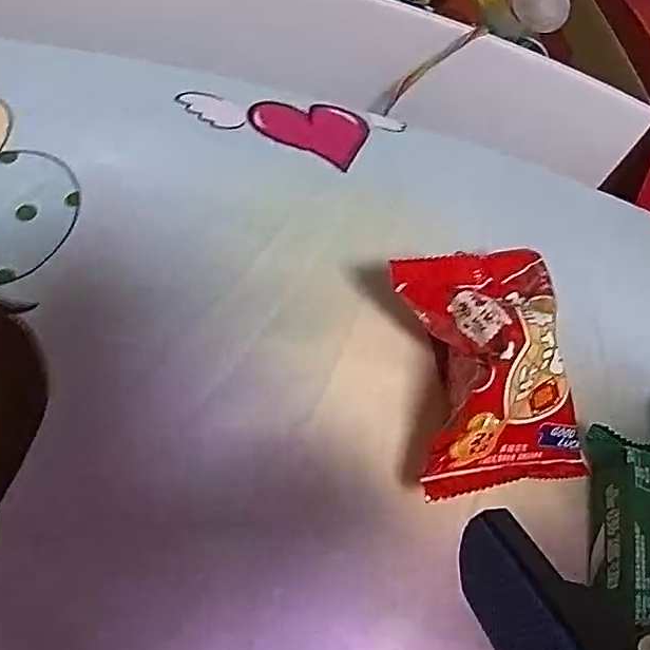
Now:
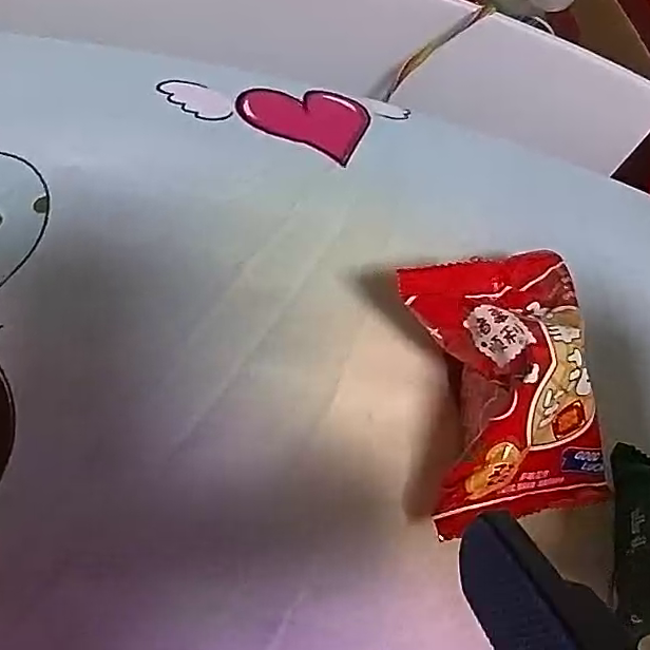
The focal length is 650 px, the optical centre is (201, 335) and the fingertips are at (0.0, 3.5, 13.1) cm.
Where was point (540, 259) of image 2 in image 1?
[521, 256]
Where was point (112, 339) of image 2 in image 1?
[136, 318]
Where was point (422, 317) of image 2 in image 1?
[411, 302]
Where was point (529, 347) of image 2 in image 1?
[505, 328]
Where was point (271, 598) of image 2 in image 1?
[275, 552]
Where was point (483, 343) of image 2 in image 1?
[465, 325]
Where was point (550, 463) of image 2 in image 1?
[528, 438]
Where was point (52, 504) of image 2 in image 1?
[80, 461]
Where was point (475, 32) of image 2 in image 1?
[468, 51]
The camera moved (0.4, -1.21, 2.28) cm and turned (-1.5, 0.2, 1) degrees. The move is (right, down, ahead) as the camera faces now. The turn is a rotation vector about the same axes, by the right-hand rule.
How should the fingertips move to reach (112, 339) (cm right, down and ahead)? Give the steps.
Same point in image 1: (136, 318)
Lens distortion: small
Without the rotation = (136, 318) rotated by (1.5, -0.2, -1) degrees = (133, 302)
Disparity in y = 302 - 339 = -37 px
Pixels from centre = 302 - 335 = -33 px
Depth = (focal length * move down - pixels from centre * move ahead) / disparity = (650 * (-1.21) - (-33) * 2.28) / (-37) = (-786.5 - (-75.24)) / (-37) = -711.26 / (-37) = 19.2 cm
Right of the camera = (x - centre x) * depth / focal length = (112 - 201) * 19.2 / 650 = -2.6 cm
Down from the camera = (y - centre y) * depth / focal length = (339 - 335) * 19.2 / 650 = 0.1 cm
Offset = (right, down, depth) - fingertips = (-2.6, 0.1, 19.2) - (0.0, 3.5, 13.1) = (-2.6, -3.4, 6.1) cm
Between the fingers? no
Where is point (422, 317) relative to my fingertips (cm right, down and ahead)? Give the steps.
Same point in image 1: (411, 302)
Lens distortion: small
Without the rotation = (411, 302) rotated by (1.5, -0.2, -1) degrees = (408, 281)
Disparity in y = 281 - 317 = -36 px
Pixels from centre = 281 - 335 = -54 px
Depth = (focal length * move down - pixels from centre * move ahead) / disparity = (650 * (-1.21) - (-54) * 2.28) / (-36) = (-786.5 - (-123.12)) / (-36) = -663.38 / (-36) = 18.4 cm
Right of the camera: about 6.5 cm
Down from the camera: about -0.5 cm
Offset = (right, down, depth) - fingertips = (6.5, -0.5, 18.4) - (0.0, 3.5, 13.1) = (6.5, -4.0, 5.3) cm
Between the fingers? no
